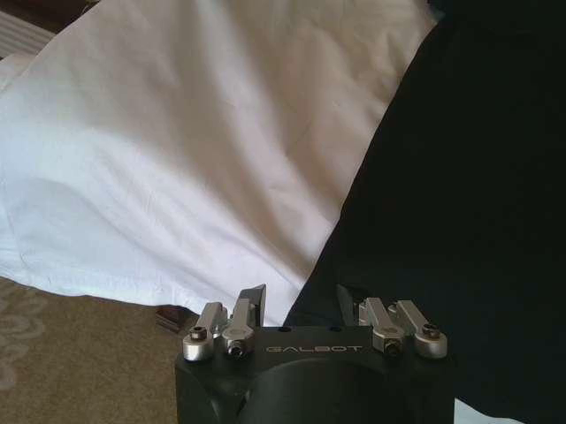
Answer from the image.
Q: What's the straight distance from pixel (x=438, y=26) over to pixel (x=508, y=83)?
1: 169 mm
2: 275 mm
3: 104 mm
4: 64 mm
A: 3: 104 mm
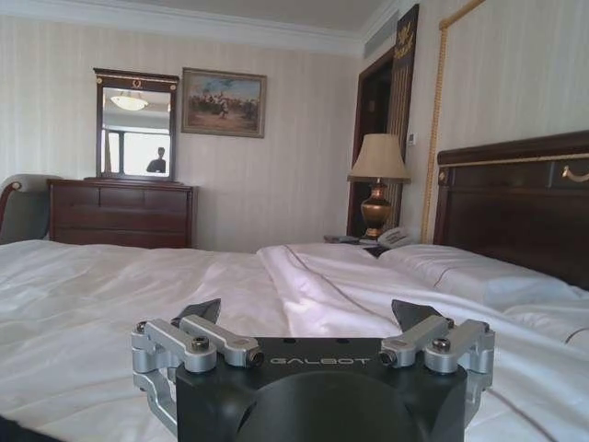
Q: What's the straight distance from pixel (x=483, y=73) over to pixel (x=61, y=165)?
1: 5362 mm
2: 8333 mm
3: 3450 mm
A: 3: 3450 mm
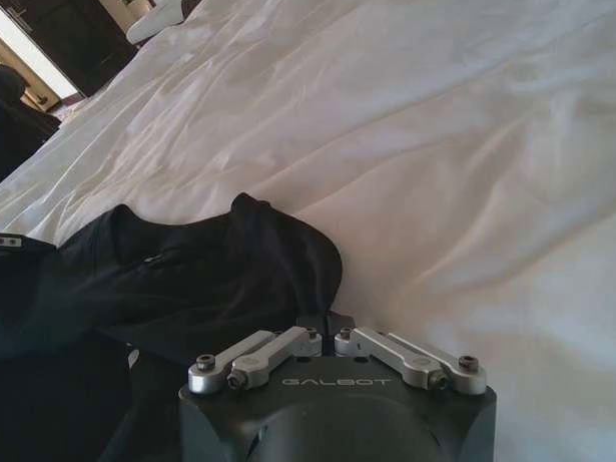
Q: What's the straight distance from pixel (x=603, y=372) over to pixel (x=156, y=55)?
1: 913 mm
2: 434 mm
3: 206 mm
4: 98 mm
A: 1: 913 mm
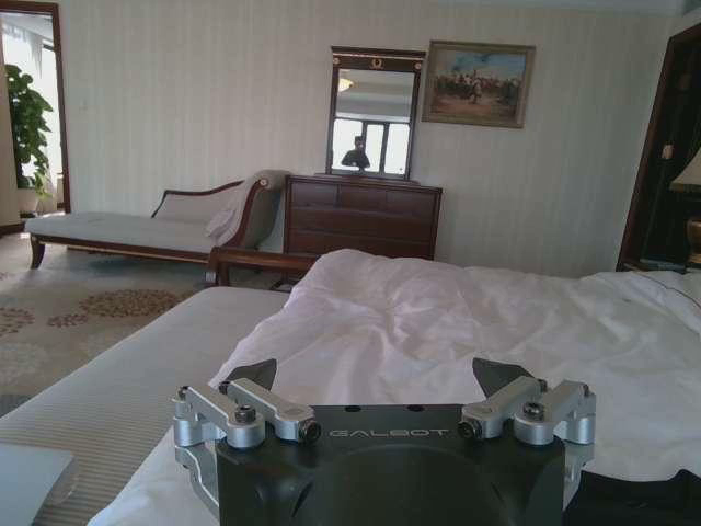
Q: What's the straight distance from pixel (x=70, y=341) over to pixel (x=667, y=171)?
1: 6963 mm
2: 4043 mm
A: 2: 4043 mm
